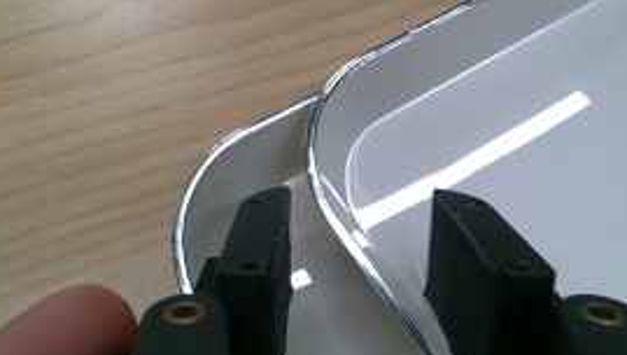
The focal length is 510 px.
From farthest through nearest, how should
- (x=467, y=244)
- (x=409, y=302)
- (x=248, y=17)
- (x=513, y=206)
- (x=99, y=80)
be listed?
(x=248, y=17)
(x=99, y=80)
(x=513, y=206)
(x=409, y=302)
(x=467, y=244)

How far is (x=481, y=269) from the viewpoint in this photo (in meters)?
0.07

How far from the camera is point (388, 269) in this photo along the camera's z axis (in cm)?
11.0

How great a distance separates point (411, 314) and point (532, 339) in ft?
0.12

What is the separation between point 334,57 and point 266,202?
0.09 m

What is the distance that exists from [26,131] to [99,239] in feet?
0.13

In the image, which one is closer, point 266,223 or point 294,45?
point 266,223

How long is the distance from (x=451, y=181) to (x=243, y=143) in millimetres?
54

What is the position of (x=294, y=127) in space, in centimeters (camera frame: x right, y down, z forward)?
(-0.4, -1.2, 12.0)

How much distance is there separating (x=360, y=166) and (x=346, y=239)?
0.097 ft

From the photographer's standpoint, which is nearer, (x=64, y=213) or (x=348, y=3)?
(x=64, y=213)

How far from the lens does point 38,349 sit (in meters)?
0.06

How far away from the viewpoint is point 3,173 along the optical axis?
0.417ft

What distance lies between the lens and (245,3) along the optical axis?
0.565 feet

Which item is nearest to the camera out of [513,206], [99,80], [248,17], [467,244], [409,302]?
[467,244]

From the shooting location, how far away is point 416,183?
0.421 feet

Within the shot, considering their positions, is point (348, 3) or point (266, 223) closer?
point (266, 223)

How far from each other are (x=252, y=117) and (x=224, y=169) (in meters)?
0.03

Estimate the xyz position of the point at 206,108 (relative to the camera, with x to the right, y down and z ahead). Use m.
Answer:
(-0.031, -0.020, 0.146)

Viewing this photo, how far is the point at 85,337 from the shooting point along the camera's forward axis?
0.07m

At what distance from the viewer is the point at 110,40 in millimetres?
156

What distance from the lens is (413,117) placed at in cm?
14.3

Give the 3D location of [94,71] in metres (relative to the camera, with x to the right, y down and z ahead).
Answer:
(-0.063, -0.031, 0.149)
